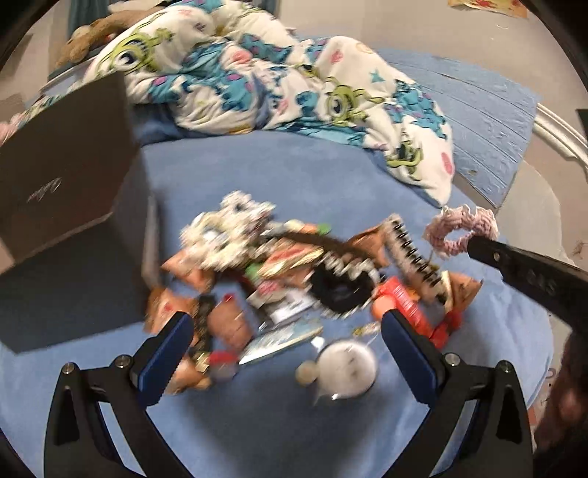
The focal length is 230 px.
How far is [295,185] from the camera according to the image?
0.385 metres

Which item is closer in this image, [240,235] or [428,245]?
[240,235]

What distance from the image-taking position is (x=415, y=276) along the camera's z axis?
233 millimetres

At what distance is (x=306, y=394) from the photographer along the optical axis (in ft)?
0.525

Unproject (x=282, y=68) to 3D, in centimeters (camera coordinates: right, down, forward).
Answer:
(-1.9, -58.0, 57.4)

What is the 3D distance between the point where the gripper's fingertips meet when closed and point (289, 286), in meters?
0.101

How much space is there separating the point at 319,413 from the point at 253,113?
0.684 meters

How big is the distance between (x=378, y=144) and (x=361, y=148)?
2.44 inches

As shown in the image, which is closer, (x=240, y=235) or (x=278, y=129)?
(x=240, y=235)

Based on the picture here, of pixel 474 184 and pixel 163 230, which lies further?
pixel 474 184

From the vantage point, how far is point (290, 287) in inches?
9.11

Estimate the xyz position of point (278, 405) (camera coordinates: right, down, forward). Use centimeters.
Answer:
(-0.8, 13.2, 15.2)

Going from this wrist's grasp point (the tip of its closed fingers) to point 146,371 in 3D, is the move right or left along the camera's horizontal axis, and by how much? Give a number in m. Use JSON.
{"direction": "left", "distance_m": 0.050}

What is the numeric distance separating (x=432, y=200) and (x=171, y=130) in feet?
2.287

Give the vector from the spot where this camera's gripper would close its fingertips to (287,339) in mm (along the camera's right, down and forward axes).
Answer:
(0, 48, 56)

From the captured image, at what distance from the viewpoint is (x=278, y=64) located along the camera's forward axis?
588mm

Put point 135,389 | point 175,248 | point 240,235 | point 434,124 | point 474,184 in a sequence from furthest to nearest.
point 474,184 > point 434,124 > point 175,248 > point 240,235 > point 135,389

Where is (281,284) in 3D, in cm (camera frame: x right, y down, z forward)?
(-0.7, 3.7, 21.6)

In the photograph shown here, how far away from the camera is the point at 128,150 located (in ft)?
0.692

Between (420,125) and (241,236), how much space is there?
52.7 centimetres

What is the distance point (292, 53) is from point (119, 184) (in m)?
0.710

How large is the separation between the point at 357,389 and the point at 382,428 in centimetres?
4.9

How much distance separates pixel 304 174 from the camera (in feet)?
1.363

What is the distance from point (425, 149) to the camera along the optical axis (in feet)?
1.286

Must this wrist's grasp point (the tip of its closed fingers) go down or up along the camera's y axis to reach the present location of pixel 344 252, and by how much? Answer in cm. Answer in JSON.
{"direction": "up", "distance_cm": 2.9}

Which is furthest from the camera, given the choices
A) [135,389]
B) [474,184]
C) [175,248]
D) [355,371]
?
[474,184]

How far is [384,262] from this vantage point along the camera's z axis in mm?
259
